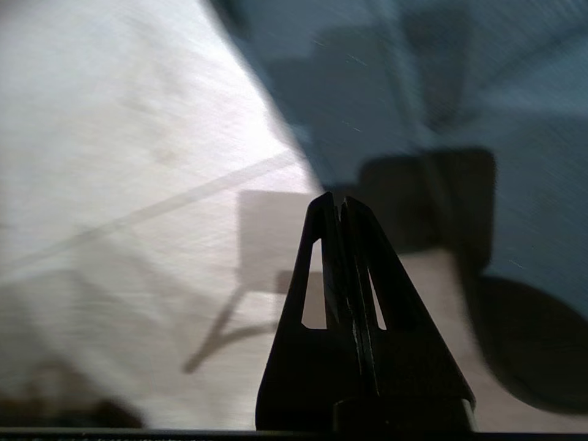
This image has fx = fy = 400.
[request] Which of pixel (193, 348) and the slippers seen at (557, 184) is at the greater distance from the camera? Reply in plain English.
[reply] Farther: pixel (193, 348)
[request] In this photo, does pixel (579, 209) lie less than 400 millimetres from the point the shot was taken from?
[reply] Yes
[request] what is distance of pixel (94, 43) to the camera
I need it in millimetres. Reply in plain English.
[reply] Its depth is about 192 millimetres.
